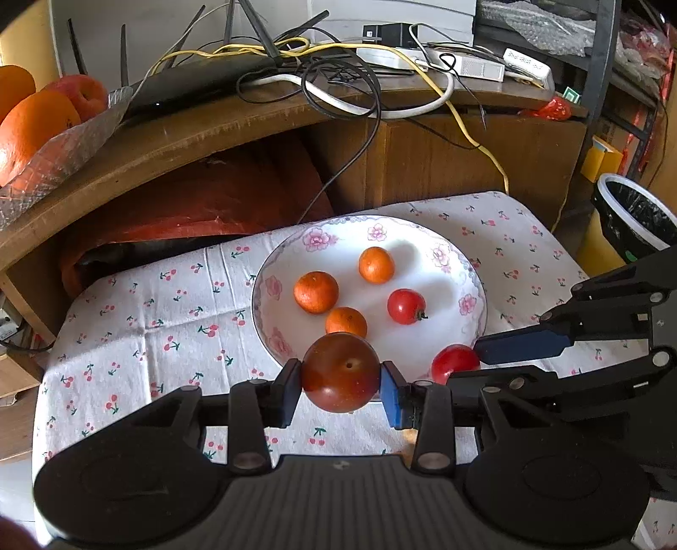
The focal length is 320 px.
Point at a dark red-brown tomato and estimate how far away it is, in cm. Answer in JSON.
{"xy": [340, 371], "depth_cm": 14.6}
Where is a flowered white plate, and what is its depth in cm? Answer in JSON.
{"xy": [431, 250], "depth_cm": 28.1}
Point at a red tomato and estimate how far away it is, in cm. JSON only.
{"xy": [455, 361], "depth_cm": 16.2}
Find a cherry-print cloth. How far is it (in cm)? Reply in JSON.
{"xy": [148, 313], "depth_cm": 26.1}
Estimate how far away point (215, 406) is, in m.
0.09
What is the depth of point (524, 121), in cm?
33.2
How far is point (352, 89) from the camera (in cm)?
24.8
